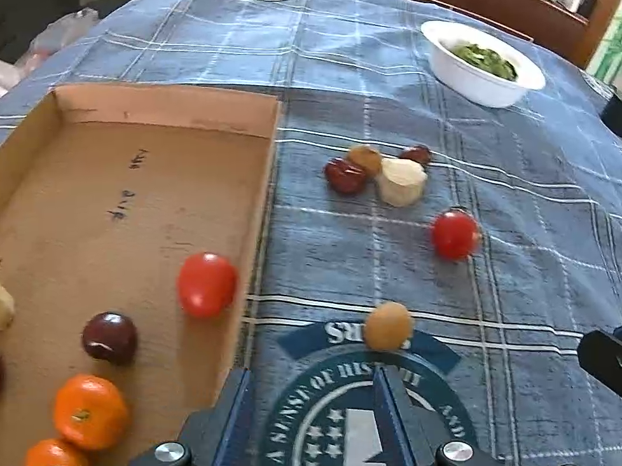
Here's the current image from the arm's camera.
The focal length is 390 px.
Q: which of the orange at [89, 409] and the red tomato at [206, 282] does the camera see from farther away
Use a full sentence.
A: Of the two, the orange at [89, 409] and the red tomato at [206, 282], the farther is the red tomato.
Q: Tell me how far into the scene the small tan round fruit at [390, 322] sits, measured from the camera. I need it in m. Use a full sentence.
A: The camera is separated from the small tan round fruit at [390, 322] by 0.204 m.
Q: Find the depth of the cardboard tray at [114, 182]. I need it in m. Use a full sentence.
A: The camera is separated from the cardboard tray at [114, 182] by 0.249 m.
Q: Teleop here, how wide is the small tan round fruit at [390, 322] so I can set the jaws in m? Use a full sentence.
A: A grasp on the small tan round fruit at [390, 322] requires a jaw opening of about 0.027 m.
